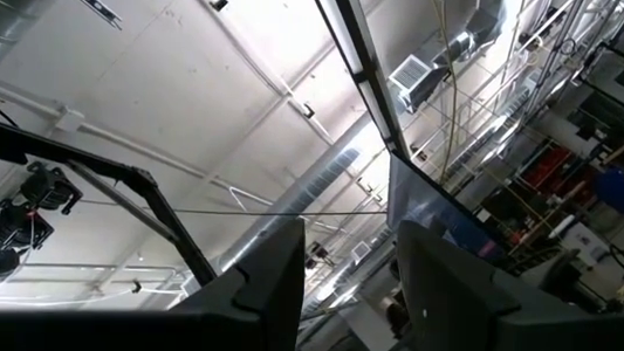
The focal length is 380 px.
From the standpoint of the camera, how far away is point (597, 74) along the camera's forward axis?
5.079 metres

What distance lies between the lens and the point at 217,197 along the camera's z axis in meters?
3.728

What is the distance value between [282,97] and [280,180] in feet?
3.739

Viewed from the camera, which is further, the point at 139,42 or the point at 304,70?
the point at 304,70

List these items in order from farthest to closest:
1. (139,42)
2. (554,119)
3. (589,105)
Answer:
(554,119), (589,105), (139,42)

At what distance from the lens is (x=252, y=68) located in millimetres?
2947

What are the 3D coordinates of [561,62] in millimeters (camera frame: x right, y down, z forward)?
(3433, -1556, 5152)

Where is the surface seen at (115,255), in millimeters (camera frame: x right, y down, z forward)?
(-1721, 701, 3349)

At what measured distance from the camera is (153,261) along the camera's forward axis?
375.5cm

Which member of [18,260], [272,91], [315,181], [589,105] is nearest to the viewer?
[18,260]

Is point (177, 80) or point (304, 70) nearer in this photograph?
point (177, 80)

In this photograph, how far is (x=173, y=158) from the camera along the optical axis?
10.024ft

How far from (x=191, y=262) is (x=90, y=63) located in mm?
1789

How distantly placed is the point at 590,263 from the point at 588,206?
94.9 cm

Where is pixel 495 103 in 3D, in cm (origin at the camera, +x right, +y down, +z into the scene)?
(265.5, -104.1, 544.8)

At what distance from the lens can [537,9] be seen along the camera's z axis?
4.599 metres

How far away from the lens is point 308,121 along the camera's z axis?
12.544ft

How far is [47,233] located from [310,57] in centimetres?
232.9

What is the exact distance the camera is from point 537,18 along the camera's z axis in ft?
15.575

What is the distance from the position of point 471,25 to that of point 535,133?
2518 mm

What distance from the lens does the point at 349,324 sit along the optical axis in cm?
546.8

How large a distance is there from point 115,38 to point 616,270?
494.0 centimetres

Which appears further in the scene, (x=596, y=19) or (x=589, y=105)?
(x=589, y=105)
